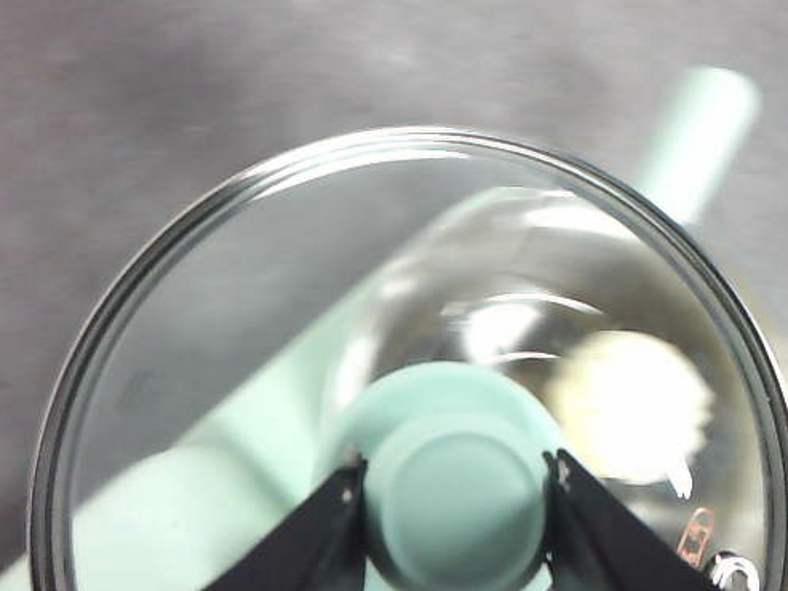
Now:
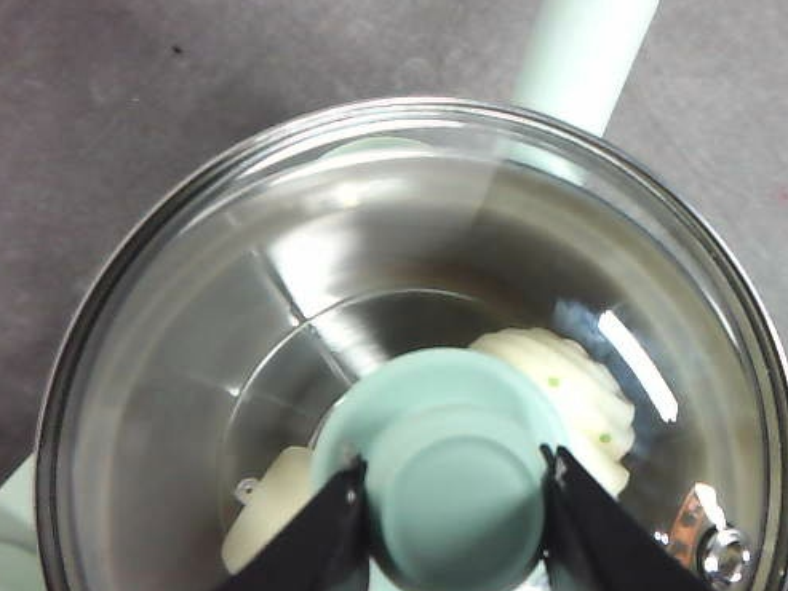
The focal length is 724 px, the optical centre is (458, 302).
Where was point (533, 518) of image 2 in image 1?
moved
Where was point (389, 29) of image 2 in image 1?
[518, 110]
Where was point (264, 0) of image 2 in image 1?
[428, 79]
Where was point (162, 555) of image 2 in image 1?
hidden
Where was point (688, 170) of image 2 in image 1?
[736, 243]
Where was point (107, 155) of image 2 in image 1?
hidden
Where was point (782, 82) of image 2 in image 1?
out of view
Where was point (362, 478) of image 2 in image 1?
on the gripper
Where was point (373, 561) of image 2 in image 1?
moved
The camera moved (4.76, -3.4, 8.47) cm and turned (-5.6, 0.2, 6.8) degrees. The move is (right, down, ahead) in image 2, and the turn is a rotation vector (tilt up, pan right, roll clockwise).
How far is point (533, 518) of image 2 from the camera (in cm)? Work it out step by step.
Match in image 1: it moved, so can't triangulate
Estimated depth ≈ 10.7 cm
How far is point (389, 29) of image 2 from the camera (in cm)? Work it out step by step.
Match in image 1: (518, 110)
Lens distortion: small
Corrected for the turn = (518, 110) rotated by (5.6, -0.2, -6.8) degrees = (489, 26)
Parallax in x = 489 - 389 = 100 px
Pixels from centre = 489 - 458 = 31 px
Depth = (focal length × move right - pixels from centre × move ahead) / parallax = (724 × 4.76 - 31 × 8.47) / 100 = (3446.24 - 262.57) / 100 = 3183.67 / 100 = 31.8 cm
